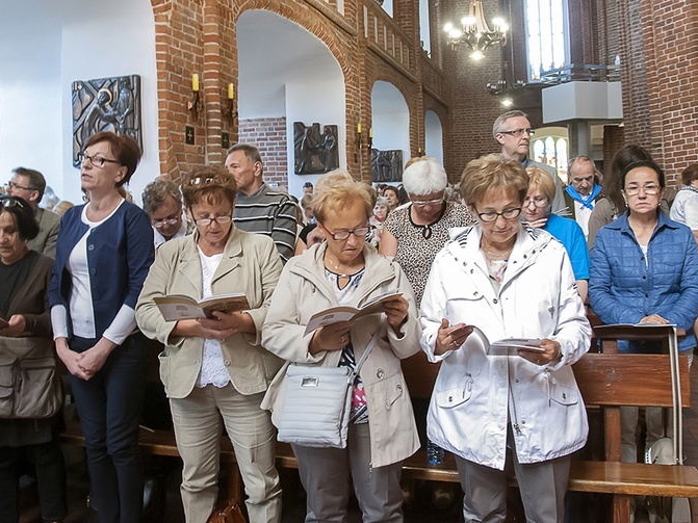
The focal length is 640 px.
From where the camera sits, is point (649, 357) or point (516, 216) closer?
point (516, 216)

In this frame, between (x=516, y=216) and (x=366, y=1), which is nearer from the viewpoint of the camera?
(x=516, y=216)

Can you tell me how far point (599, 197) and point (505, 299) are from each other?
3833 millimetres

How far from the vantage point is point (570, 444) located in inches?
82.2

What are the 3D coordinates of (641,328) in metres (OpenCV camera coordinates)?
(1.16, 0.26, 2.55)

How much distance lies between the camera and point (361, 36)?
34.3 feet

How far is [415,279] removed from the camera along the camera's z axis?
10.0ft

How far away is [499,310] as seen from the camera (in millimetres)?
2102

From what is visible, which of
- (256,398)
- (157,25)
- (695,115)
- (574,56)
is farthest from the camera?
(574,56)

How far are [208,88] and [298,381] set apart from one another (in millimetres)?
4581

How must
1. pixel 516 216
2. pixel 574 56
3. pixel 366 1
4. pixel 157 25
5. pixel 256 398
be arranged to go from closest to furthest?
1. pixel 516 216
2. pixel 256 398
3. pixel 157 25
4. pixel 366 1
5. pixel 574 56

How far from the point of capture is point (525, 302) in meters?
2.09

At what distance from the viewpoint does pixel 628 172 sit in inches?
120

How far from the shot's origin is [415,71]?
1420 cm

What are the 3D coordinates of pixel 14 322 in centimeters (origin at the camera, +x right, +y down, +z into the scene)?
(-140, 26, 267)

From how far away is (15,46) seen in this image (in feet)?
20.9

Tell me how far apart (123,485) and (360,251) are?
1426mm

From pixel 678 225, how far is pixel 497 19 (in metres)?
11.8

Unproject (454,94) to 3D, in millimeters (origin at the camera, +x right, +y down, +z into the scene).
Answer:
(3047, -4856, 18575)

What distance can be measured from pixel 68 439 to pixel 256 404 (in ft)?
3.84

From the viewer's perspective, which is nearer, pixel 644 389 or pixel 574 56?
pixel 644 389

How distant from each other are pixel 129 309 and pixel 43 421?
692mm

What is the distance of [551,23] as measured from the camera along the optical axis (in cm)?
1992
